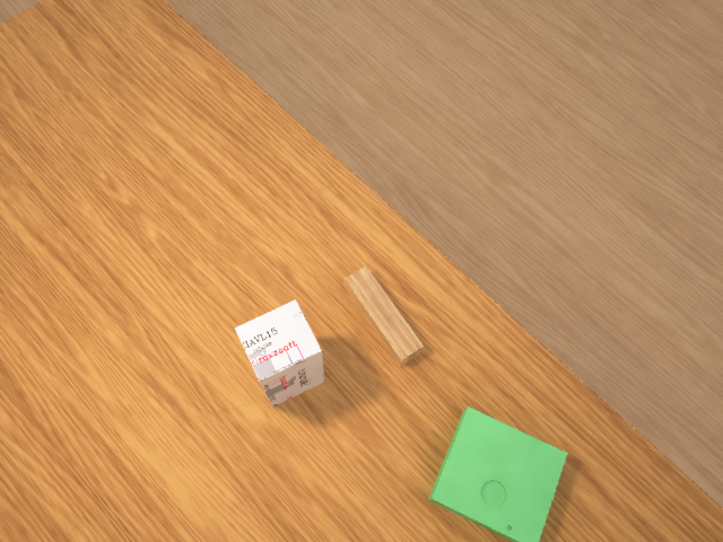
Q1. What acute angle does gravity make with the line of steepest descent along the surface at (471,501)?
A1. About 90 deg

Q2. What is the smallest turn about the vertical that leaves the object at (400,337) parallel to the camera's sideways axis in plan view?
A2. About 56 deg

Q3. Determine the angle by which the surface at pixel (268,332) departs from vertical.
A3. About 90 deg

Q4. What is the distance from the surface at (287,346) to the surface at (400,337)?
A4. About 6.7 inches

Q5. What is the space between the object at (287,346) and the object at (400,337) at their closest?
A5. About 3.1 inches

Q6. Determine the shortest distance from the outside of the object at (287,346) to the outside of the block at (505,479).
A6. About 6.3 inches

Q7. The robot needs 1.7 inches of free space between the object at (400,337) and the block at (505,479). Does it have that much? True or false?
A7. True

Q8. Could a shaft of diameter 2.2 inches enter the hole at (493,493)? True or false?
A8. False

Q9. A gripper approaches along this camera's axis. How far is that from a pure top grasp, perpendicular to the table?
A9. About 22 deg

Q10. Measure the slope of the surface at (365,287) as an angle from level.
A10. About 0 deg

